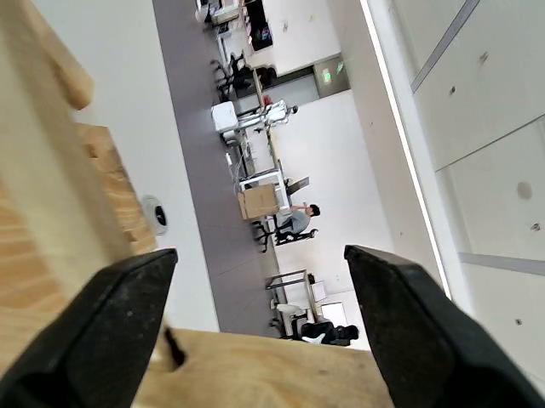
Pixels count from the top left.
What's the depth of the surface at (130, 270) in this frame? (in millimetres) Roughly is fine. 69mm
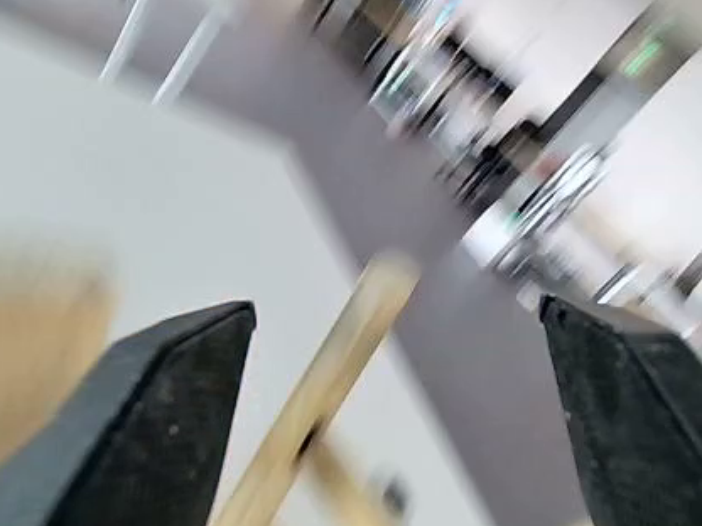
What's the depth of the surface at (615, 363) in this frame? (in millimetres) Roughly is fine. 69mm
